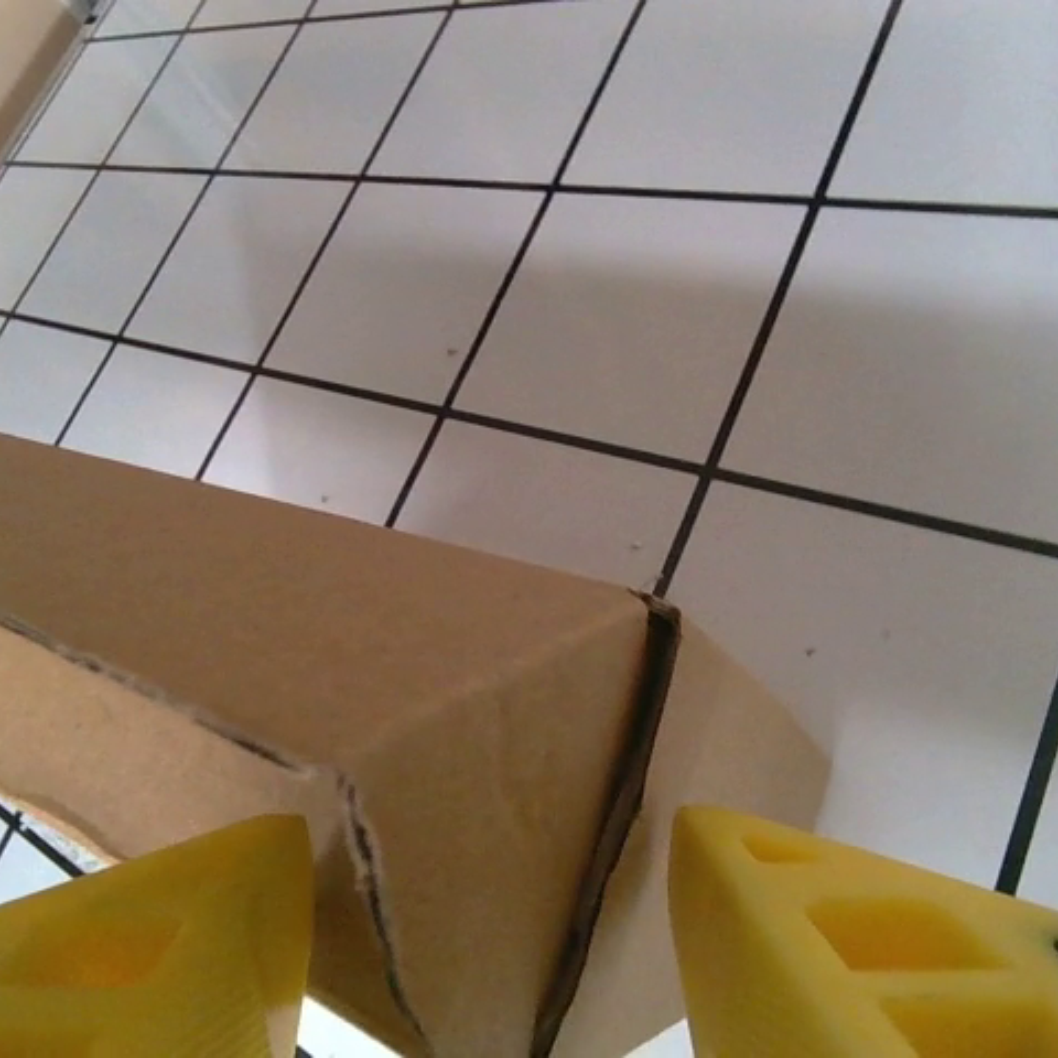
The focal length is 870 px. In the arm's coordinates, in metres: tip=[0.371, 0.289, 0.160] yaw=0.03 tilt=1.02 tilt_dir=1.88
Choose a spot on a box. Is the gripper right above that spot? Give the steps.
Box: at (164, 660)
Where the gripper would land: (488, 859)
Gap right in the image ≈ -0.026 m
Gap up in the image ≈ 0.019 m
Image right, in the arm's axes = (cos(yaw), sin(yaw)) = (cos(0.03), sin(0.03)) = (1.000, 0.030)
Image up, in the arm's axes = (-sin(yaw), cos(yaw)) = (-0.030, 1.000)
Move = gap right * image right + gap up * image up = -0.026 * (1.000, 0.030) + 0.019 * (-0.030, 1.000) = (-0.027, 0.018) m
Goal = tip + move = (0.371, 0.289) + (-0.027, 0.018) = (0.344, 0.307) m
Length of the move = sqrt((-0.027)^2 + 0.018^2) = 0.032 m
Lined up (within 0.02 m)? 0.032 >= 0.02, so no
